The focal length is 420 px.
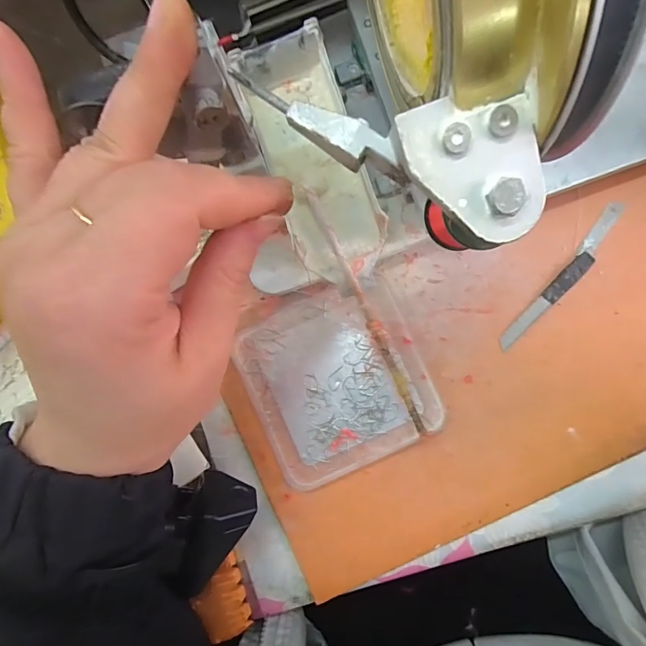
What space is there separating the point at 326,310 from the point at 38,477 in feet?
0.557

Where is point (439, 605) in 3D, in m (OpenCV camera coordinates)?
(0.109, 0.266, 0.354)

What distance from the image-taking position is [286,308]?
0.275 m

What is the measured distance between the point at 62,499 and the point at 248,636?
0.205 m

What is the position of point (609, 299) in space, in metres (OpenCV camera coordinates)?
(0.177, -0.013, 0.249)

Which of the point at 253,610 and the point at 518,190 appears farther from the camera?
the point at 253,610

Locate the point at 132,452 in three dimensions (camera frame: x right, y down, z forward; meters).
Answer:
(-0.069, 0.049, 0.153)

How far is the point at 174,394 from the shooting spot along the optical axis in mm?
149

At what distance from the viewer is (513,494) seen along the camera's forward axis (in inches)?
9.34

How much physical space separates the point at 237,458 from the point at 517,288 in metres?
0.208

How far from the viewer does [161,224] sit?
0.118m

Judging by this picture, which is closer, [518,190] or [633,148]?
[518,190]

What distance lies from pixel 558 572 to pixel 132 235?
1.240 feet

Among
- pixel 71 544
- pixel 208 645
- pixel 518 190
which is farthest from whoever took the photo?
pixel 208 645

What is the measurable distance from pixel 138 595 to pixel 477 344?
224mm

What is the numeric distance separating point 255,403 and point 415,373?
10.3 centimetres

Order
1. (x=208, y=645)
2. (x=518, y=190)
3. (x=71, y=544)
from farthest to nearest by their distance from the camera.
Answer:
(x=208, y=645)
(x=71, y=544)
(x=518, y=190)

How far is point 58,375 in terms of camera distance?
0.432 feet

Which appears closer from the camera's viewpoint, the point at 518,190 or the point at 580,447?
the point at 518,190

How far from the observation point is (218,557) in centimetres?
21.6

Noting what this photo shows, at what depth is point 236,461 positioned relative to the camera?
0.265 meters

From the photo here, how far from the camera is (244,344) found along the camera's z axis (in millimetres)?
273

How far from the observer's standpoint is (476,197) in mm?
124
